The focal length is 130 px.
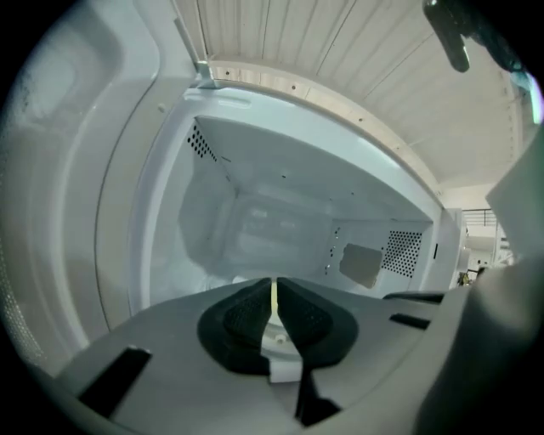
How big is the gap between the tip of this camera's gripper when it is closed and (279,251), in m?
0.205

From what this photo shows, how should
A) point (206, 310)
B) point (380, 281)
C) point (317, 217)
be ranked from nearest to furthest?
point (206, 310) → point (380, 281) → point (317, 217)

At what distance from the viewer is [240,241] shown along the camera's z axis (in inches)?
11.70

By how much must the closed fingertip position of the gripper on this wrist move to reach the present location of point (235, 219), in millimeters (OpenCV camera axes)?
(-100, -44, 183)

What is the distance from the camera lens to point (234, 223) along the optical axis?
0.961ft

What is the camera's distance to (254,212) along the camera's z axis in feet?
0.981

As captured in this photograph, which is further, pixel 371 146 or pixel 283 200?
pixel 283 200

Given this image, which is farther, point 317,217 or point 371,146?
point 317,217

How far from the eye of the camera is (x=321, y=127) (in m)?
0.062

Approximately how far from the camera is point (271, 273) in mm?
311

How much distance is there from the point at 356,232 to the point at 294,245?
14.9 cm

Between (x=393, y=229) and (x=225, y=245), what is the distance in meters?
0.341

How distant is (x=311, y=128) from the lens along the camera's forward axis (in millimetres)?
62

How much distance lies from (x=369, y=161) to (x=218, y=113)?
0.095 m

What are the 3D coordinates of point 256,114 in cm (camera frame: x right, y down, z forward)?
(-0.9, -5.2, 5.6)

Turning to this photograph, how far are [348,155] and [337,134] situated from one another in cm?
1.5

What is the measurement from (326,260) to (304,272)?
0.067m

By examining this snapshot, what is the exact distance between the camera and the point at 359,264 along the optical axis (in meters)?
0.217

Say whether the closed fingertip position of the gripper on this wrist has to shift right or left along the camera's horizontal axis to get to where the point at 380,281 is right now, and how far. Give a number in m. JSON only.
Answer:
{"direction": "right", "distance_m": 0.165}

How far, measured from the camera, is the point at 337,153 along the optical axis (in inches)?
2.68

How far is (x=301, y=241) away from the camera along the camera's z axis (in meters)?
0.318

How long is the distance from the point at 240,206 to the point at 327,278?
279mm

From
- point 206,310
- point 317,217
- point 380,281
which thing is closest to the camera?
point 206,310

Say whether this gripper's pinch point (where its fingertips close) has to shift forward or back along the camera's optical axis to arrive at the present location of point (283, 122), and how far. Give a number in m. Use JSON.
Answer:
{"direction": "back", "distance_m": 0.052}

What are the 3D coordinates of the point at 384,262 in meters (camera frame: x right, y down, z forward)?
(0.181, 0.078, 0.165)

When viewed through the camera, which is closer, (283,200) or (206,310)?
(206,310)

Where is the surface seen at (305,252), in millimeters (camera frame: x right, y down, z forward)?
(81, 97, 320)
